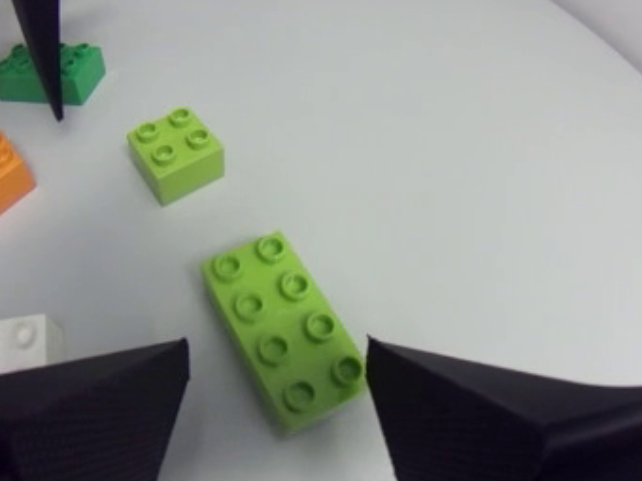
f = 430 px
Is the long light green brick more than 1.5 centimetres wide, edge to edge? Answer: yes
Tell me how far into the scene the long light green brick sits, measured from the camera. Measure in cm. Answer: About 13.4 centimetres.
